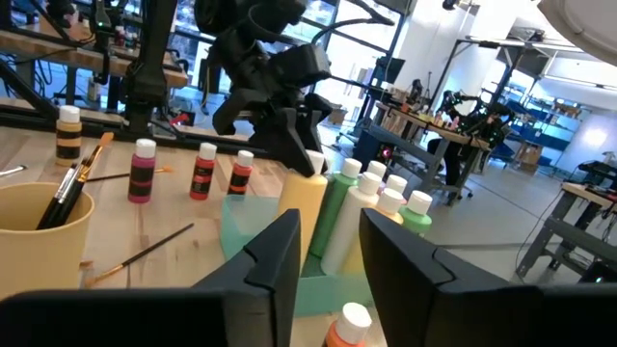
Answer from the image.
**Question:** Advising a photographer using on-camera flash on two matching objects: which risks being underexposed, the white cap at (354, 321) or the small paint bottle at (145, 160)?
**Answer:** the small paint bottle

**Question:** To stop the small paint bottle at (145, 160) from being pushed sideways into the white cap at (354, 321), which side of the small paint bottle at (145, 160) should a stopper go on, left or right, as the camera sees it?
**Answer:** right

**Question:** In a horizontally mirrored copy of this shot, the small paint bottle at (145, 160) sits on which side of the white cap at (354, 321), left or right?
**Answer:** right

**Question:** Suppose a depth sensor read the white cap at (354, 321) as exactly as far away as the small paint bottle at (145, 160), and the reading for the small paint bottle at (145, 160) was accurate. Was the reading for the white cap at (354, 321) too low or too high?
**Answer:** too high

